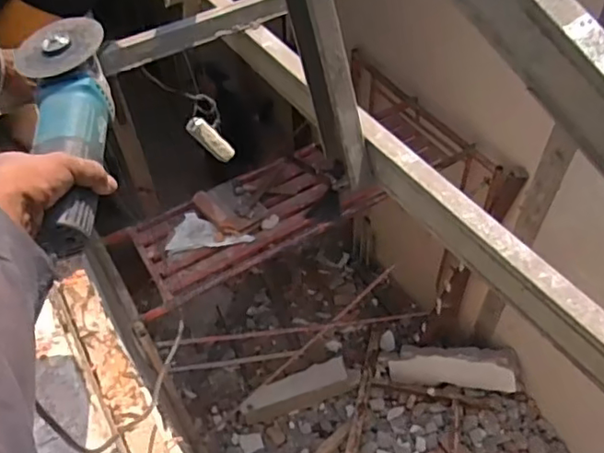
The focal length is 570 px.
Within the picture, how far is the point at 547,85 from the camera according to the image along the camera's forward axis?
1.836 feet

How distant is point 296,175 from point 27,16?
1.729m

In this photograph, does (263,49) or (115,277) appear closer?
(263,49)

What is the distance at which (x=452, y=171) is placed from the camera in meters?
2.833

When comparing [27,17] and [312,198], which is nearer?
[27,17]

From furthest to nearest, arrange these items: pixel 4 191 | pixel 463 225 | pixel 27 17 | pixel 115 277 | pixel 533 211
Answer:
pixel 533 211 > pixel 115 277 > pixel 27 17 > pixel 463 225 > pixel 4 191

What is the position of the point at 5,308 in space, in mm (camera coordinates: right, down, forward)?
(-171, 48, 328)

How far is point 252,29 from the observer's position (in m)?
1.105

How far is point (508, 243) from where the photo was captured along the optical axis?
0.754 meters

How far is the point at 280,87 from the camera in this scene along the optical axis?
1.071 m

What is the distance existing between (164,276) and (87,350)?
1425 mm

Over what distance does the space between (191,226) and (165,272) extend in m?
0.243

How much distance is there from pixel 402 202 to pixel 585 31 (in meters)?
0.416

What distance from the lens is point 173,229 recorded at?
2.499m

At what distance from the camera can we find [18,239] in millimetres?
396

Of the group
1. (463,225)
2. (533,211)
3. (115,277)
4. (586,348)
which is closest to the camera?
(586,348)

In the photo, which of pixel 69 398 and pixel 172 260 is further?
pixel 172 260

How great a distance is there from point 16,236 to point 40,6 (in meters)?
0.845

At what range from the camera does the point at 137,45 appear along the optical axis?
1.042m

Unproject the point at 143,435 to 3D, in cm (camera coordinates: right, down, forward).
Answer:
(-24.6, 32.4, 88.3)

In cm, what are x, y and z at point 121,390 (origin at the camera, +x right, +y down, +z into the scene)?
(-29.0, 26.4, 91.6)

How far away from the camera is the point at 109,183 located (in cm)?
51.2

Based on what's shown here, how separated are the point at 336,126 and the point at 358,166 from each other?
3.04 inches
